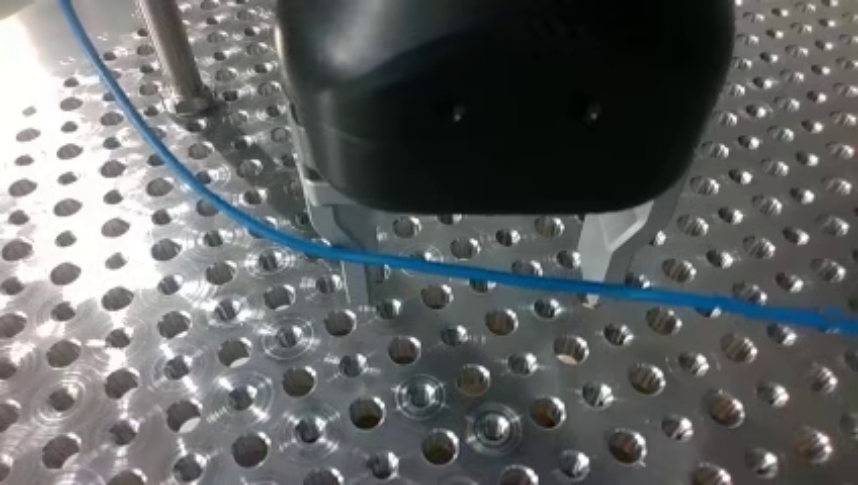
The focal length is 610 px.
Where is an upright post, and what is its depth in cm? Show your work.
Location: (166, 45)
Endpoints: (160, 60), (191, 50)
Size in pixels = sqrt((191 - 160)**2 + (60 - 50)**2) = 33 px
Real size ~ 1.1 cm
Depth = focal length * real size / size in pixels = 610 * 1.1 / 33 = 20.3 cm
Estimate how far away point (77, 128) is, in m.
0.222
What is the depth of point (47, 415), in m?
0.153
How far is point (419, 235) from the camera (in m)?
0.191
